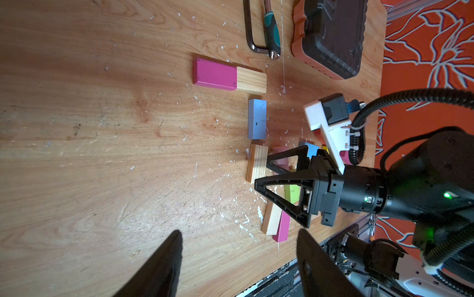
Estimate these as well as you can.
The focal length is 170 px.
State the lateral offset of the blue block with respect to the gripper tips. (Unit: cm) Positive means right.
3.0
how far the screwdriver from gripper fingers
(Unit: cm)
28.4
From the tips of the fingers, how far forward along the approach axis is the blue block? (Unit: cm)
19.3
